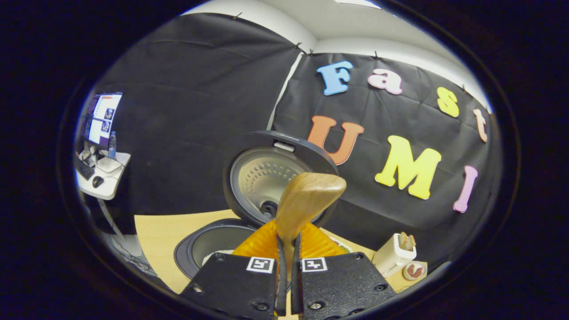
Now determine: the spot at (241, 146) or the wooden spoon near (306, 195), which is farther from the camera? The spot at (241, 146)
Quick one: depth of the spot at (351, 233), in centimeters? 61.4 centimeters
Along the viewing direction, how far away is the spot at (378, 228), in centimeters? 54.0 centimeters
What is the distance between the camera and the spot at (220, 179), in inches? 31.8 inches
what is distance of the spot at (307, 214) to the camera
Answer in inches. 3.7 inches
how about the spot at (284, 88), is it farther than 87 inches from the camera No
